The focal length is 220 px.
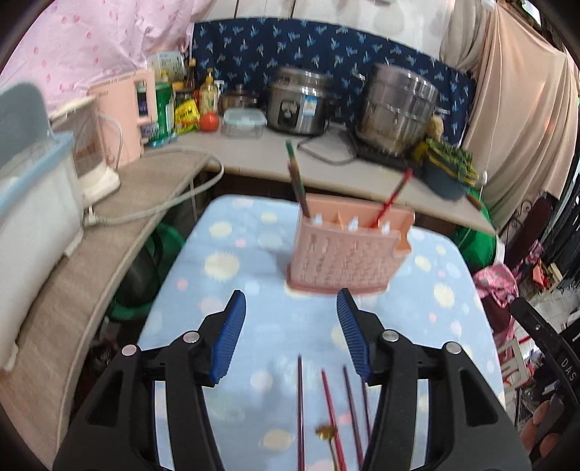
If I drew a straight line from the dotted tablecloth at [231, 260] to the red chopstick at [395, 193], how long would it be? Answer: approximately 0.290 m
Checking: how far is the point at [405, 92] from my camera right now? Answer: approximately 0.529 m
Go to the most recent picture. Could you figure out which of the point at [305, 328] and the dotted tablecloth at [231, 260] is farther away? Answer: the dotted tablecloth at [231, 260]
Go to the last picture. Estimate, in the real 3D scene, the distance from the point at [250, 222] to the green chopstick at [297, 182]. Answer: approximately 0.255 m
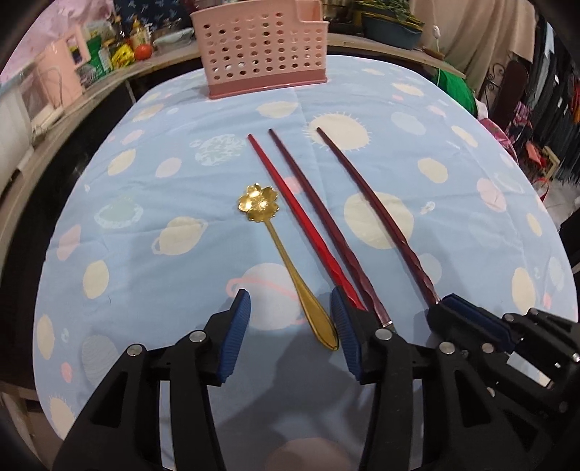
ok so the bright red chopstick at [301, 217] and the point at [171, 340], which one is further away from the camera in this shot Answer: the bright red chopstick at [301, 217]
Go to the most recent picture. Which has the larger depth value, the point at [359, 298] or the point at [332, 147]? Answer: the point at [332, 147]
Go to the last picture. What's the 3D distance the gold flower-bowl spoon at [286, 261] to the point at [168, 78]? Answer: approximately 0.672 m
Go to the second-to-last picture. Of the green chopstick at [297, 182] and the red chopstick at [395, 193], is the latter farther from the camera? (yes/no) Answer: yes
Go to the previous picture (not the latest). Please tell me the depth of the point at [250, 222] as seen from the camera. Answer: approximately 0.459 m
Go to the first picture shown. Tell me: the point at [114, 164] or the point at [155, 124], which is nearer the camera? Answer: the point at [114, 164]
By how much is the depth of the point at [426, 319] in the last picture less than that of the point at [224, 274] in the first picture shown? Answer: 0.245 m
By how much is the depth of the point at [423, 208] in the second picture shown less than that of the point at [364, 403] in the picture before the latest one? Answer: 0.074 m
